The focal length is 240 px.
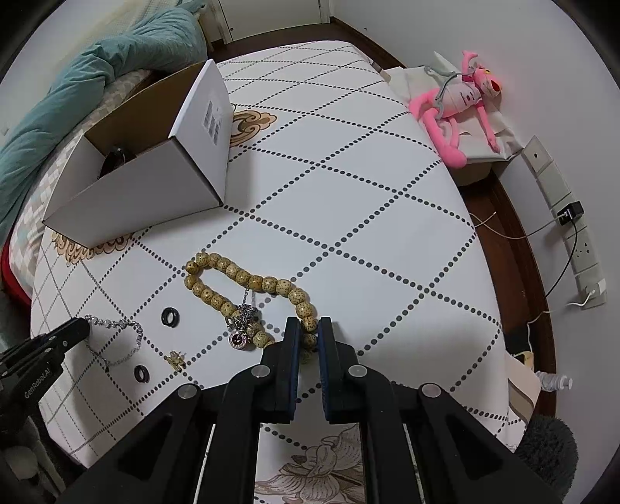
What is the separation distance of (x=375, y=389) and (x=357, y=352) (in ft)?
0.186

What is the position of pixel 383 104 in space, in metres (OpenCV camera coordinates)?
(0.071, -0.150, 0.181)

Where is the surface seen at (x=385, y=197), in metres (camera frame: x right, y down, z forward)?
(0.051, -0.043, 0.149)

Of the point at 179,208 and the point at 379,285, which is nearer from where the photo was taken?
the point at 379,285

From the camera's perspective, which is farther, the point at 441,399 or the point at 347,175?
the point at 347,175

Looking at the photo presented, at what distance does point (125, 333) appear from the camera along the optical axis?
13.9 centimetres

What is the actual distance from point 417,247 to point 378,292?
0.125 ft

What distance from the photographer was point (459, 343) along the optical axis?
0.114 meters

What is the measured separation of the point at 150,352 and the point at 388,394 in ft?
0.507

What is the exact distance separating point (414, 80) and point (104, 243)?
841 millimetres

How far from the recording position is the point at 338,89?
19.6 centimetres

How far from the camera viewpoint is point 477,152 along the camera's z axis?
0.437 metres

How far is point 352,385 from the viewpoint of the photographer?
72 millimetres

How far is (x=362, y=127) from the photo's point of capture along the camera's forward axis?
173 millimetres

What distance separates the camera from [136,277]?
0.153m

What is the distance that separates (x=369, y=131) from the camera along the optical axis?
0.170m

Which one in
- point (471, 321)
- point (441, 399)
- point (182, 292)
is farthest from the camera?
point (182, 292)
